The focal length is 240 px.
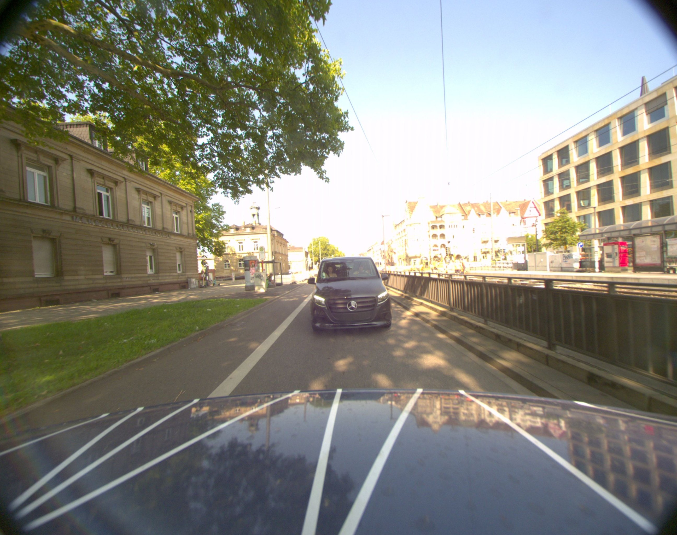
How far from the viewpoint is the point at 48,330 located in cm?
707

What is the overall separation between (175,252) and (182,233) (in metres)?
2.25

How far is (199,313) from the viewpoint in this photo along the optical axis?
30.5 feet

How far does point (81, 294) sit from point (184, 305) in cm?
829

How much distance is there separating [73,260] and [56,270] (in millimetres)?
890

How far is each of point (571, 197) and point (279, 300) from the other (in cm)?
4670

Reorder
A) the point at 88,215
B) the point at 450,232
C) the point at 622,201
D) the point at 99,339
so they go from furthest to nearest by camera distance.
the point at 450,232 > the point at 622,201 > the point at 88,215 > the point at 99,339

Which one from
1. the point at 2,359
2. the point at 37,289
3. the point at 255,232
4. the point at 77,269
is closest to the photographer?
the point at 2,359

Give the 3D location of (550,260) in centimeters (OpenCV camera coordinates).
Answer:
(1777, -83, 2002)

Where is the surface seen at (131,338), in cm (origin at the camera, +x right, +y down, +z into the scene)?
(-532, 175, 608)

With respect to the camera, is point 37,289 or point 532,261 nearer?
point 37,289

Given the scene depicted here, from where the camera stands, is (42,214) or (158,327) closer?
(158,327)

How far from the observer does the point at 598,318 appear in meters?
2.51

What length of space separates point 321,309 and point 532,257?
24969 millimetres

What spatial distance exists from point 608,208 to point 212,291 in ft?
160

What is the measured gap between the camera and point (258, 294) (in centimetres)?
1656

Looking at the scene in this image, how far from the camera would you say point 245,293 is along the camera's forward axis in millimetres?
17881

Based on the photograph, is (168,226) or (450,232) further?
(450,232)

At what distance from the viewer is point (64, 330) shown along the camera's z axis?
7.04 m

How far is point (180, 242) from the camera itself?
22962mm

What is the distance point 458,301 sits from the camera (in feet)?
18.1

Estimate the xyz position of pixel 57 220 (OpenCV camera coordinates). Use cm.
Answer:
(-1548, -274, 1306)

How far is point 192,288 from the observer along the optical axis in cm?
2377
